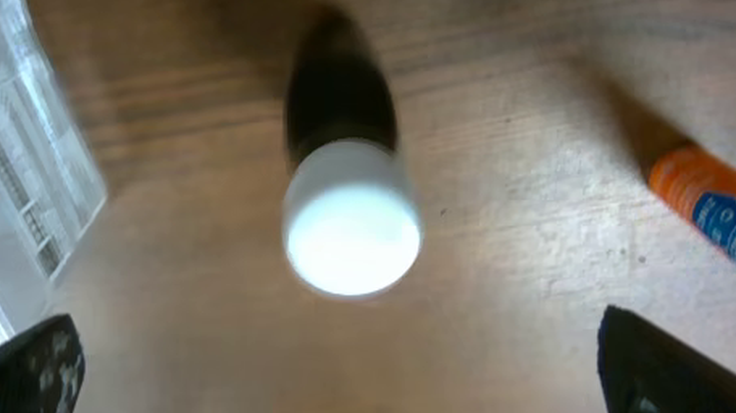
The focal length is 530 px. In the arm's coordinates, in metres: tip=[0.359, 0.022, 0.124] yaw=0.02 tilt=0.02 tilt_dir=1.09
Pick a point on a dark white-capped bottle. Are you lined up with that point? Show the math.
Dark white-capped bottle: pixel (351, 229)
Going straight down, the gripper lands at: (318, 274)
Offset right in the picture ≈ 0.006 m
Offset up in the picture ≈ 0.011 m
Picture right, in the arm's axes = (cos(yaw), sin(yaw)) = (cos(0.02), sin(0.02)) = (1.000, 0.020)
Picture up, in the arm's axes = (-sin(yaw), cos(yaw)) = (-0.020, 1.000)
Move = offset right × picture right + offset up × picture up = 0.006 × (1.000, 0.020) + 0.011 × (-0.020, 1.000) = (0.006, 0.011) m
New position = tip + move = (0.359, 0.022) + (0.006, 0.011) = (0.365, 0.033) m
Distance to move = √(0.006² + 0.011²) = 0.013 m
Lined up (within 0.02 m)? 0.013 < 0.02, so yes
